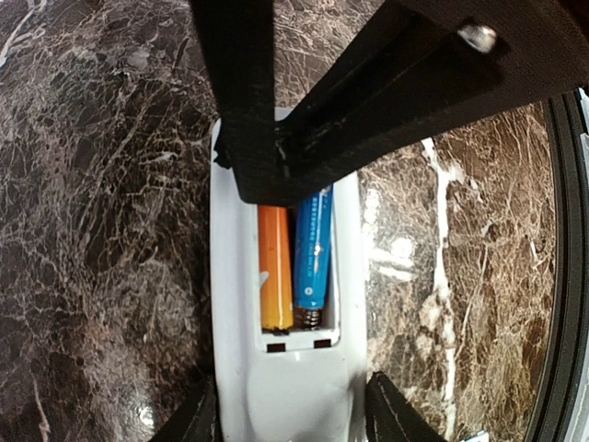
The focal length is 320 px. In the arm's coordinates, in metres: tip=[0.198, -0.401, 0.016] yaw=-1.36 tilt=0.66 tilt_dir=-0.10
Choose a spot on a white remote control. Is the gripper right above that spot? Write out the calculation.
White remote control: at (285, 388)
Where the gripper would land: (294, 389)
Gap right in the image: about -0.005 m
Gap up in the image: about 0.005 m
Image right, in the arm's axes = (cos(yaw), sin(yaw)) = (cos(-1.36), sin(-1.36)) = (0.209, -0.978)
Image up, in the arm's axes = (-sin(yaw), cos(yaw)) = (0.978, 0.209)
Move = gap right * image right + gap up * image up = -0.005 * (0.209, -0.978) + 0.005 * (0.978, 0.209) = (0.004, 0.006) m
New position = tip + move = (0.198, -0.401) + (0.004, 0.006) = (0.202, -0.395) m
Distance to move = sqrt(0.004^2 + 0.006^2) = 0.007 m
Lined up (within 0.02 m)? 0.007 < 0.02, so yes
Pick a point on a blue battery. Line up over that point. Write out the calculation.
Blue battery: at (312, 249)
Where the gripper would land: (294, 389)
Gap right in the image: about 0.003 m
Gap up in the image: about 0.045 m
Image right, in the arm's axes = (cos(yaw), sin(yaw)) = (cos(-1.36), sin(-1.36)) = (0.209, -0.978)
Image up, in the arm's axes = (-sin(yaw), cos(yaw)) = (0.978, 0.209)
Move = gap right * image right + gap up * image up = 0.003 * (0.209, -0.978) + 0.045 * (0.978, 0.209) = (0.045, 0.006) m
New position = tip + move = (0.198, -0.401) + (0.045, 0.006) = (0.243, -0.395) m
Distance to move = sqrt(0.045^2 + 0.006^2) = 0.045 m
Lined up to begin with (within 0.02 m)? 0.045 >= 0.02, so no
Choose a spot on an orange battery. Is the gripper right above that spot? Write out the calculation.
Orange battery: at (274, 267)
Where the gripper would land: (294, 389)
Gap right in the image: about -0.008 m
Gap up in the image: about 0.041 m
Image right, in the arm's axes = (cos(yaw), sin(yaw)) = (cos(-1.36), sin(-1.36)) = (0.209, -0.978)
Image up, in the arm's axes = (-sin(yaw), cos(yaw)) = (0.978, 0.209)
Move = gap right * image right + gap up * image up = -0.008 * (0.209, -0.978) + 0.041 * (0.978, 0.209) = (0.038, 0.016) m
New position = tip + move = (0.198, -0.401) + (0.038, 0.016) = (0.236, -0.385) m
Distance to move = sqrt(0.038^2 + 0.016^2) = 0.041 m
Lined up (within 0.02 m)? 0.041 >= 0.02, so no
